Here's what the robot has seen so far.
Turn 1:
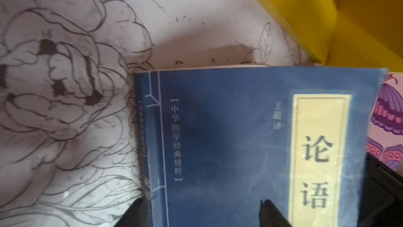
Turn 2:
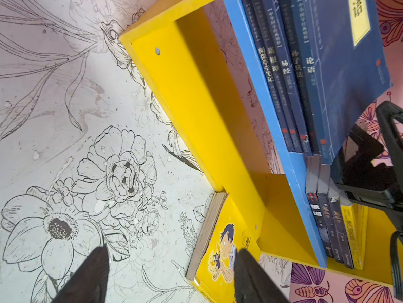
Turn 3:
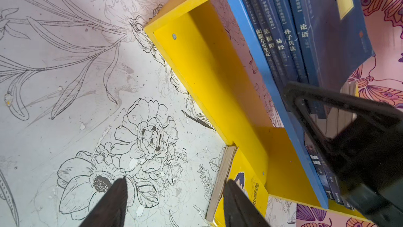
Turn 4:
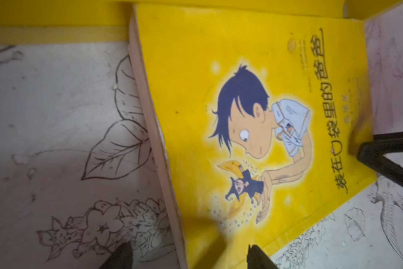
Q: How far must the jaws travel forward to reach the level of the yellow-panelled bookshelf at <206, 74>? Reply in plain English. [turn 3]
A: 268 mm.
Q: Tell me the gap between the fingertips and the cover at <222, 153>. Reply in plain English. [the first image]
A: 29 mm.
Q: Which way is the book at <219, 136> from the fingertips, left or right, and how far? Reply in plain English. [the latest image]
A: It's 19 mm to the right.
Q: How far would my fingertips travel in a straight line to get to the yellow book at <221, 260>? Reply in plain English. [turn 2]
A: approx 345 mm
